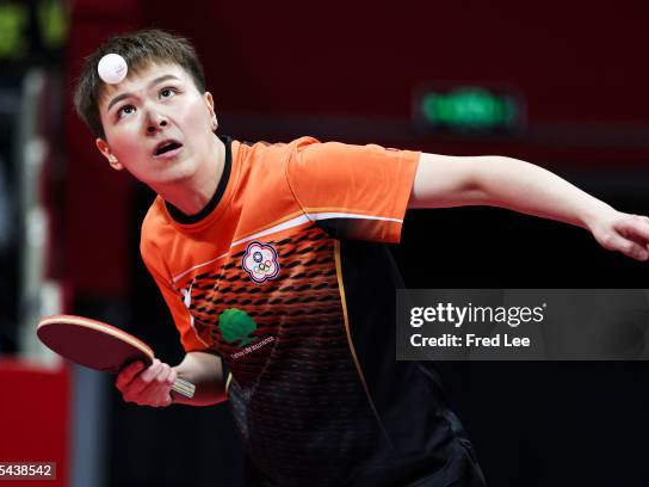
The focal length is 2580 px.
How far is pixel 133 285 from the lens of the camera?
11.3 meters

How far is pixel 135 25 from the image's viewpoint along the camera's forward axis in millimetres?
11010

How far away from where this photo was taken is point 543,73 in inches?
470

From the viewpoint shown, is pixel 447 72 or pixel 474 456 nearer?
pixel 474 456

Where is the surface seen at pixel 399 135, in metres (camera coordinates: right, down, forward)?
(0.34, -0.49, 11.71)

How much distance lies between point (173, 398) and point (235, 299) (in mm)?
304

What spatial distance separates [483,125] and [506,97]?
310mm

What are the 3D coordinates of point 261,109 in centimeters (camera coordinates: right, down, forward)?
(-29, -62, 1188)

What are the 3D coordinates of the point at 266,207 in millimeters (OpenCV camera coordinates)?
(-105, -66, 4696)

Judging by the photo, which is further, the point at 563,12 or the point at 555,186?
the point at 563,12

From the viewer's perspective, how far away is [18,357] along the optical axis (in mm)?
12152

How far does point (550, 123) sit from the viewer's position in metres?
11.9

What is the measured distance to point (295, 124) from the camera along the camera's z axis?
11.9m

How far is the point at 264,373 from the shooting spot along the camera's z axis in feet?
15.7

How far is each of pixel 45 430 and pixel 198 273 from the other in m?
1.71

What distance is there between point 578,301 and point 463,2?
721 cm

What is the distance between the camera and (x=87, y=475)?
950 cm

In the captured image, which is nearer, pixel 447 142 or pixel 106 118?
pixel 106 118

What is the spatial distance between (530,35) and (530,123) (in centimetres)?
41

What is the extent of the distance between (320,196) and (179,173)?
258 millimetres

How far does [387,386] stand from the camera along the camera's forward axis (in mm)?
4785
